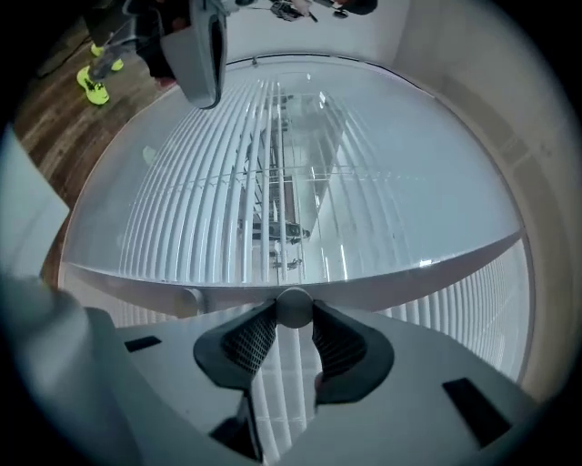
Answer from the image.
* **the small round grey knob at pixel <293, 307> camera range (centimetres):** 10.6
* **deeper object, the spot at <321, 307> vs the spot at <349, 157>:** spot at <349, 157>
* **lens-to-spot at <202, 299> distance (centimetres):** 10.9
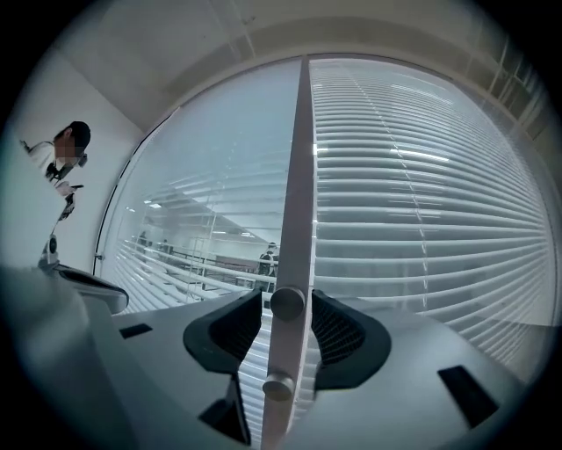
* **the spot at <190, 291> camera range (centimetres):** 18.3
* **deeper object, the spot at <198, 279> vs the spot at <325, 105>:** spot at <325, 105>
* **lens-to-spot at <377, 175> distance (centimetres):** 15.3
